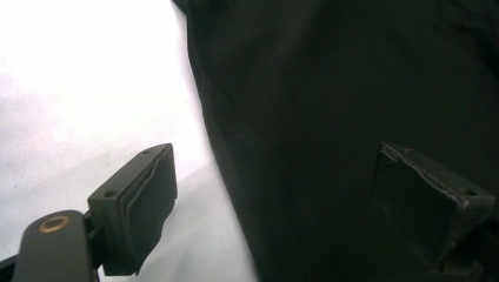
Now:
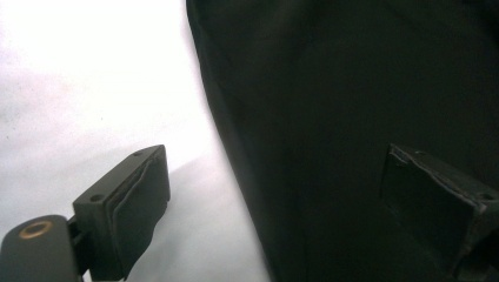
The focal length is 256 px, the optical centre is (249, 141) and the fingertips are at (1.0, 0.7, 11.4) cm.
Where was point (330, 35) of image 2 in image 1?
[329, 70]
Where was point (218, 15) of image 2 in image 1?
[218, 57]
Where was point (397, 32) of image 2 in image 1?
[395, 63]
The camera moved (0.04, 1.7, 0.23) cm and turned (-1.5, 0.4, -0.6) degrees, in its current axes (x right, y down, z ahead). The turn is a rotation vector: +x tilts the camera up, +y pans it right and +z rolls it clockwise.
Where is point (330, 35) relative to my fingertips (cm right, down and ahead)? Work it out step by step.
Match in image 1: (329, 70)
Lens distortion: small
Corrected for the turn = (329, 70) rotated by (1.5, -0.4, 0.6) degrees = (328, 64)
Disparity in y = 64 - 35 = 29 px
Pixels from centre = 64 - 141 = -77 px
Depth = (focal length * move down - pixels from centre * move ahead) / disparity = (256 * 1.7 - (-77) * 0.23) / 29 = (435.2 - (-17.71)) / 29 = 452.91 / 29 = 15.6 cm
Right of the camera = (x - centre x) * depth / focal length = (330 - 249) * 15.6 / 256 = 4.9 cm
Down from the camera = (y - centre y) * depth / focal length = (35 - 141) * 15.6 / 256 = -6.5 cm
Offset = (right, down, depth) - fingertips = (4.9, -6.5, 15.6) - (1.0, 0.7, 11.4) = (3.9, -7.2, 4.2) cm
Would the fingertips close on that exact spot? no
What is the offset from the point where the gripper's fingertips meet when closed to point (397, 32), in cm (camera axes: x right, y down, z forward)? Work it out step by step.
Match in image 1: (395, 63)
Lens distortion: small
Corrected for the turn = (395, 63) rotated by (1.5, -0.4, 0.6) degrees = (395, 57)
Disparity in y = 57 - 32 = 25 px
Pixels from centre = 57 - 141 = -84 px
Depth = (focal length * move down - pixels from centre * move ahead) / disparity = (256 * 1.7 - (-84) * 0.23) / 25 = (435.2 - (-19.32)) / 25 = 454.52 / 25 = 18.2 cm
Right of the camera = (x - centre x) * depth / focal length = (397 - 249) * 18.2 / 256 = 10.5 cm
Down from the camera = (y - centre y) * depth / focal length = (32 - 141) * 18.2 / 256 = -7.7 cm
Offset = (right, down, depth) - fingertips = (10.5, -7.7, 18.2) - (1.0, 0.7, 11.4) = (9.5, -8.4, 6.8) cm
Would the fingertips close on that exact spot? no
